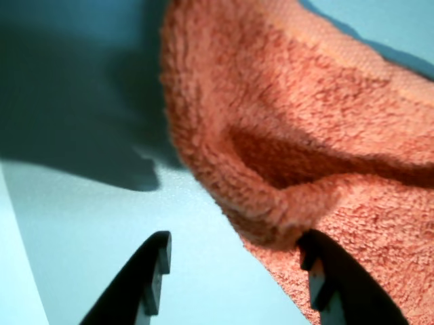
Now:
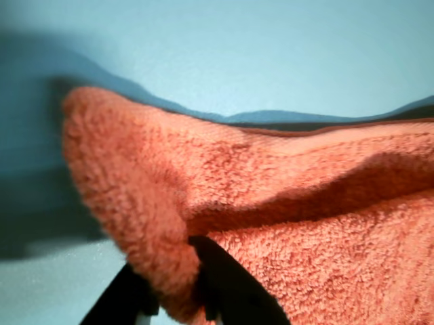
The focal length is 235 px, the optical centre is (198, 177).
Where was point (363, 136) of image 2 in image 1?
out of view
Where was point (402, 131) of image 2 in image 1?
out of view
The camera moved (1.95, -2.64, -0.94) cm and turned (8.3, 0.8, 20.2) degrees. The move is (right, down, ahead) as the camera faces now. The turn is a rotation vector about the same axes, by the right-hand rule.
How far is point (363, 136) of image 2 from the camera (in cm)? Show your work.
In image 1: out of view, so can't triangulate
Estimated depth ≈ 10.9 cm
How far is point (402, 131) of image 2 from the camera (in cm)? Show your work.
In image 1: out of view, so can't triangulate
Estimated depth ≈ 11.1 cm
